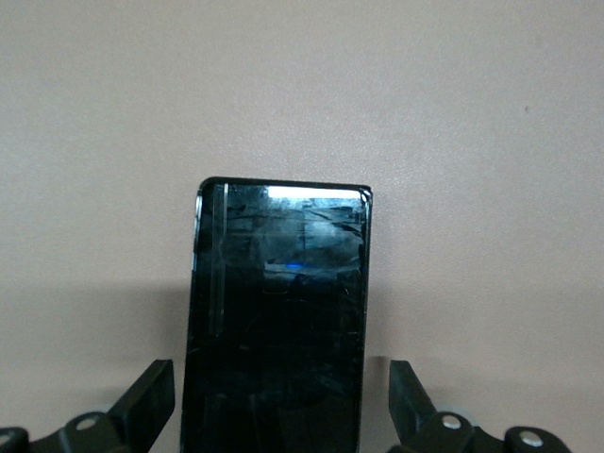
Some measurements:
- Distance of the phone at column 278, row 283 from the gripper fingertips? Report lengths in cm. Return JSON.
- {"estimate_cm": 4.9}
